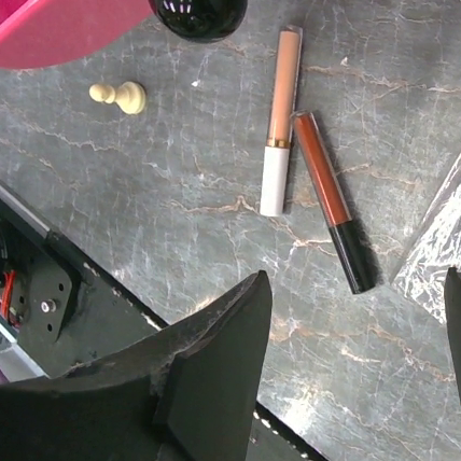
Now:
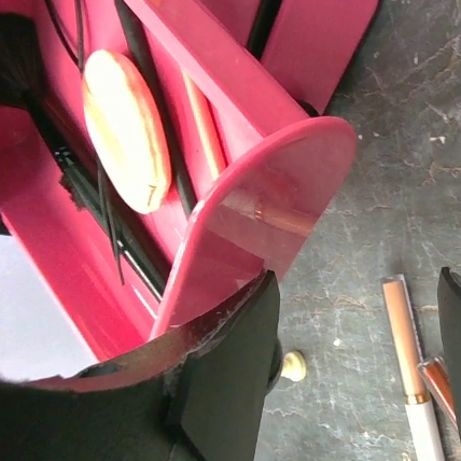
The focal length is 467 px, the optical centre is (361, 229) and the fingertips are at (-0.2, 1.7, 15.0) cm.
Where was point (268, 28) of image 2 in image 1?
out of view
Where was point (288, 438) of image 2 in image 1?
[94, 174]
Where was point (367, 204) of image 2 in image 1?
out of view
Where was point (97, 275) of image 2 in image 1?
out of view
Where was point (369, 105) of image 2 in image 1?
out of view
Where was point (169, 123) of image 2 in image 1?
out of view
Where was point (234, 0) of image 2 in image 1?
out of view
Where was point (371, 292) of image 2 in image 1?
[257, 40]
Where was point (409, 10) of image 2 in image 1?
out of view
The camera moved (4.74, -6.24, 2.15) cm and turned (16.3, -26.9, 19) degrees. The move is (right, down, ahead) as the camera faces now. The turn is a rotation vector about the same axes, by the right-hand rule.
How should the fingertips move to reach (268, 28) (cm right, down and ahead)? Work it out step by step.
In image 1: out of view, so can't triangulate
Estimated depth ≈ 21.9 cm
Right of the camera = (x − centre x) × depth ÷ focal length = (268 − 361) × 21.9 ÷ 467 = -4.4 cm
Down from the camera = (y − centre y) × depth ÷ focal length = (28 − 229) × 21.9 ÷ 467 = -9.4 cm
From the fingertips = (right, down, depth) − fingertips = (-4.4, -9.4, 21.9) − (-0.2, 1.7, 15.0) = (-4.2, -11.1, 6.9) cm
Is that point where the fingertips would close? no
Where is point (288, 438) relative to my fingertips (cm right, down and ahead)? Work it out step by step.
In image 1: (94, 174)
Lens distortion: small
With the camera's turn undone = (94, 174) rotated by (-16.3, 26.9, -19) degrees = (350, 353)
Disparity in y = 353 − 438 = -85 px
Pixels from centre = 353 − 229 = 124 px
Depth = (focal length × move down − pixels from centre × move ahead) ÷ disparity = (467 × (-6.24) − 124 × 2.15) ÷ (-85) = (-2914.08 − 266.6) ÷ (-85) = -3180.68 ÷ (-85) = 37.4 cm
Right of the camera ≈ -5.9 cm
Down from the camera ≈ 16.9 cm
From the fingertips = (right, down, depth) − fingertips = (-5.9, 16.9, 37.4) − (-0.2, 1.7, 15.0) = (-5.7, 15.2, 22.4) cm
Is that point where the fingertips would close? no
